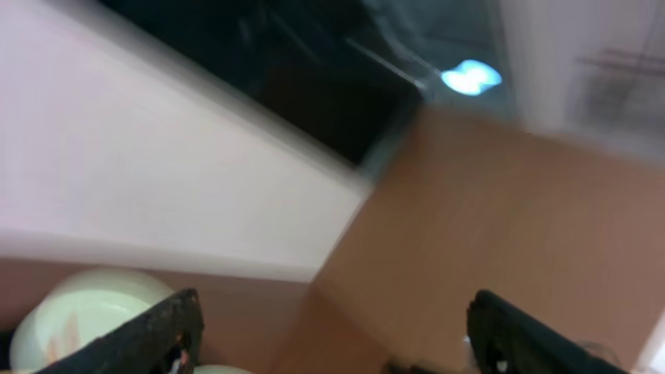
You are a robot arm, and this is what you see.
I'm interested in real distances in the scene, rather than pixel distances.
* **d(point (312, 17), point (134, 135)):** 595 millimetres
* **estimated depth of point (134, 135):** 577 millimetres
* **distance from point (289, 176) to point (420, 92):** 587 millimetres
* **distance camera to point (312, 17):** 933 millimetres
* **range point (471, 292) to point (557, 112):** 598 millimetres
